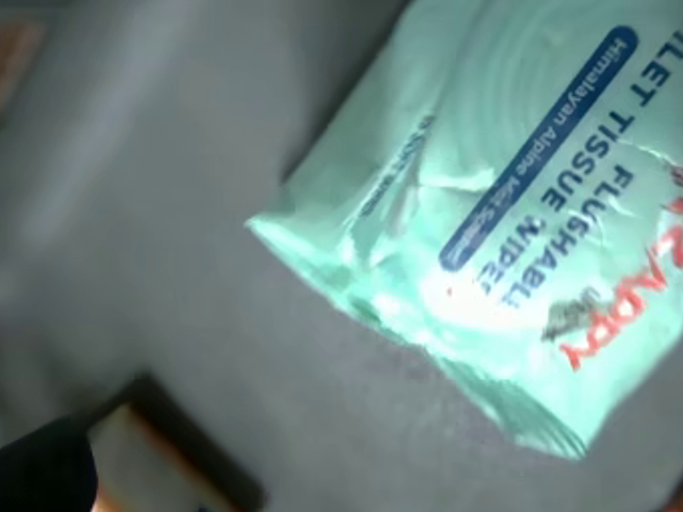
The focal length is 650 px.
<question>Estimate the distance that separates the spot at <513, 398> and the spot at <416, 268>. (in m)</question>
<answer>0.034 metres</answer>
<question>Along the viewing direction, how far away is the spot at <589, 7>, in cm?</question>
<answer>9.9 centimetres</answer>
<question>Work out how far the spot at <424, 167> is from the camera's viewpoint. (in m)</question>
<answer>0.114 metres</answer>
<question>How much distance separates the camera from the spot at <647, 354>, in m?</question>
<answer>0.114 metres</answer>
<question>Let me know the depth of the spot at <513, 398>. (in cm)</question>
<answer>12.8 centimetres</answer>
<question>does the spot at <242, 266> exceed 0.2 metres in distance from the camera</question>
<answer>no</answer>
